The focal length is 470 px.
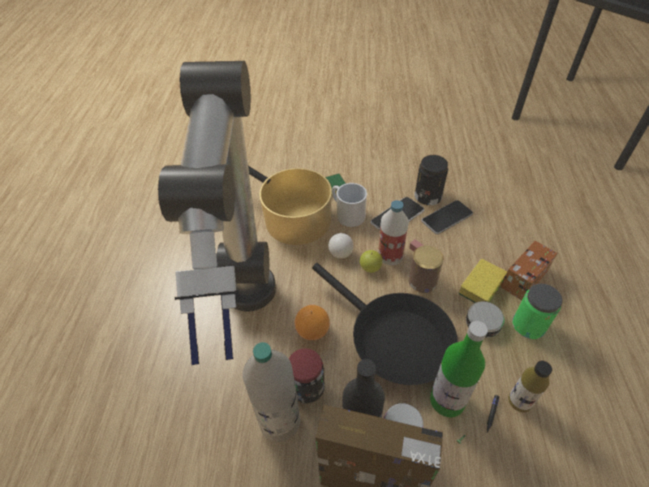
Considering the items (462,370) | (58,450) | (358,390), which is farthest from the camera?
(58,450)

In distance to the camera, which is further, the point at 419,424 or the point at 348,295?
the point at 348,295

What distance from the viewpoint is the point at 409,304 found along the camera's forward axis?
3.833ft

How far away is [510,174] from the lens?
1506 mm

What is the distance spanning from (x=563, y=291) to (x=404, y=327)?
1.412 feet

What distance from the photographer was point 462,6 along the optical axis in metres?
2.334

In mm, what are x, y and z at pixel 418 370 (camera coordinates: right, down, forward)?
(213, 289, 1072)

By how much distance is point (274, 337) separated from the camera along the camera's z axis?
114.1cm

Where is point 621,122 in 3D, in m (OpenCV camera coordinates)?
(1.058, -0.432, 1.677)

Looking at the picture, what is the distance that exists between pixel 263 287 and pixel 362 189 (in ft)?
1.338

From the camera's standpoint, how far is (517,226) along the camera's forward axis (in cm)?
135.9

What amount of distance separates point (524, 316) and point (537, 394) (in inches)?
7.79

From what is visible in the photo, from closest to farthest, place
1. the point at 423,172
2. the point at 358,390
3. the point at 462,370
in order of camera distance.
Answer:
the point at 358,390
the point at 462,370
the point at 423,172

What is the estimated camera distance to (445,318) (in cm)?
111.9

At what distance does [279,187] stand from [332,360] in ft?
1.825

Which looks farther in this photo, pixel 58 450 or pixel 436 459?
pixel 58 450

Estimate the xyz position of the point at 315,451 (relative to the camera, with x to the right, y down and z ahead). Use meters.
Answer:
(-0.017, 0.426, 0.965)

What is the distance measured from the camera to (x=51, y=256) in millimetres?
1327

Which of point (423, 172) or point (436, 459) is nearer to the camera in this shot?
point (436, 459)

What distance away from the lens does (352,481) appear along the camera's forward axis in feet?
2.798

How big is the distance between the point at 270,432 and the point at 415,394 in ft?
1.075

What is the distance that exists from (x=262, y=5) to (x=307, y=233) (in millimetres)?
1632

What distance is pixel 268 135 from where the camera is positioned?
1.675 meters
